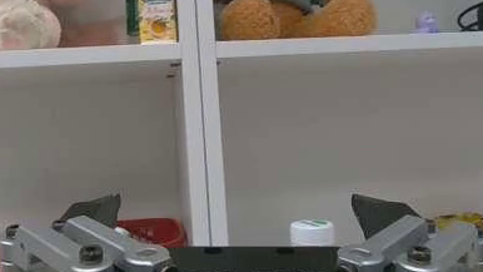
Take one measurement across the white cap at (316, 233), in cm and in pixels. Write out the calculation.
Real span ≈ 3.2 cm
Edges: (290, 233), (334, 233)
Span in the image = 334 − 290 = 44 px
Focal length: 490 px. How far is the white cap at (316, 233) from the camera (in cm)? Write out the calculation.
Depth = focal length × real span / span in the image = 490 × 3.2 / 44 = 35.6 cm
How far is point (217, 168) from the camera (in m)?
0.537
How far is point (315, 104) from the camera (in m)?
0.804
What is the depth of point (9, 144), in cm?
73.6
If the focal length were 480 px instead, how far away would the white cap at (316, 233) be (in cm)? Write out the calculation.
Depth = focal length × real span / span in the image = 480 × 3.2 / 44 = 34.9 cm
